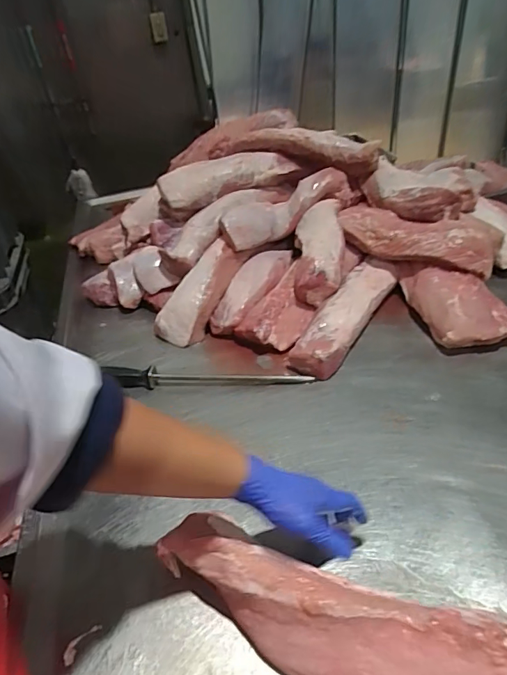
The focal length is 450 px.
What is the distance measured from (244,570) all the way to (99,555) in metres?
0.216

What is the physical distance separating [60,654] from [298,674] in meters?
0.253

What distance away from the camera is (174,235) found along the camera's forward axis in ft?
3.535

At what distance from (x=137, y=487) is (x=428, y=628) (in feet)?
0.982

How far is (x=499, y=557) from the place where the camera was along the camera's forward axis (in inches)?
20.28

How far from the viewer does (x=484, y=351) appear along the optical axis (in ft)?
2.763

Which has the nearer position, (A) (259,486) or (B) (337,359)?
(A) (259,486)

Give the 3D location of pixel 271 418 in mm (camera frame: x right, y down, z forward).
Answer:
(29, 133, 736)

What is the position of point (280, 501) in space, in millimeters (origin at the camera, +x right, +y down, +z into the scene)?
(27, 165, 452)

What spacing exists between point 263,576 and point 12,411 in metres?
0.294

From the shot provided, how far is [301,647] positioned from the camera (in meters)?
0.431

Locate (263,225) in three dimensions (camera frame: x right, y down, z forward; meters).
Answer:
(0.024, -0.261, 1.052)

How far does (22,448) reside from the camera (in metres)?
0.337

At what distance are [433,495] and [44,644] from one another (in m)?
0.489

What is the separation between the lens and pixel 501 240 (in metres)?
1.012

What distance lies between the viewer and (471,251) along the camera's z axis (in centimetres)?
93.3

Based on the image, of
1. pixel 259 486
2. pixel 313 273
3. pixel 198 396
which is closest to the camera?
pixel 259 486

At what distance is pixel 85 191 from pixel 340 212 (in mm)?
1641

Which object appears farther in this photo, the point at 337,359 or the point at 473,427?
the point at 337,359

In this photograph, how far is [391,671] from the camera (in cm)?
40.3

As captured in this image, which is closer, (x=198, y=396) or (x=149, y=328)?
(x=198, y=396)

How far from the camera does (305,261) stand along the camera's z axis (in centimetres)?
95.3

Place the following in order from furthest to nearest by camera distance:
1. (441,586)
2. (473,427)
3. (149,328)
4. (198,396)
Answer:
(149,328), (198,396), (473,427), (441,586)
